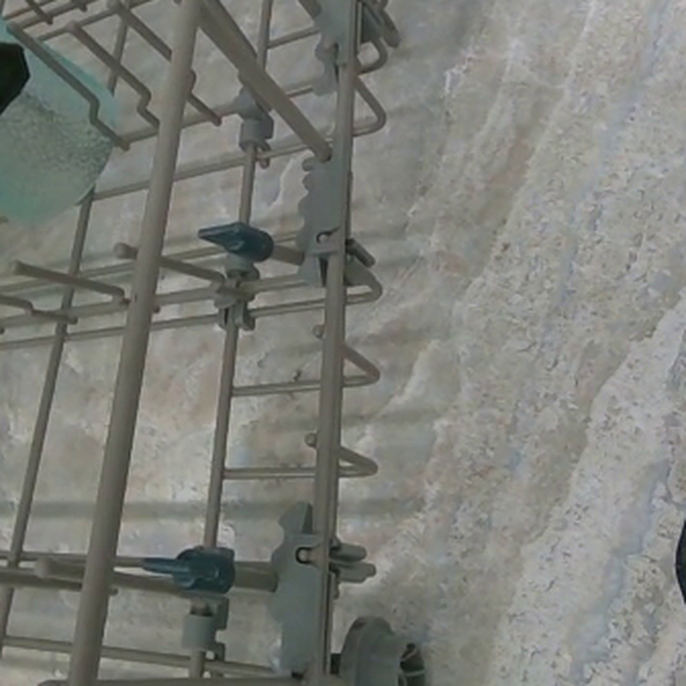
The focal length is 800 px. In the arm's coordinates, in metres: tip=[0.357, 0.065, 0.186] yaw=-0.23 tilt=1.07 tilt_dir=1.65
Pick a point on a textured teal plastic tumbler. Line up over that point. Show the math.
Textured teal plastic tumbler: pixel (43, 156)
Going straight down, the gripper lands at: (587, 634)
Offset right in the image: about -0.168 m
Offset up in the image: about 0.177 m
Image right, in the arm's axes = (cos(yaw), sin(yaw)) = (cos(-0.23), sin(-0.23)) = (0.974, -0.228)
Image up, in the arm's axes = (-sin(yaw), cos(yaw)) = (0.228, 0.974)
Move = offset right * image right + offset up * image up = -0.168 * (0.974, -0.228) + 0.177 * (0.228, 0.974) = (-0.123, 0.211) m
Goal = tip + move = (0.357, 0.065) + (-0.123, 0.211) = (0.234, 0.276) m
Distance to move = sqrt((-0.123)^2 + 0.211^2) = 0.244 m
Lined up before moving (within 0.02 m)? 0.244 >= 0.02, so no
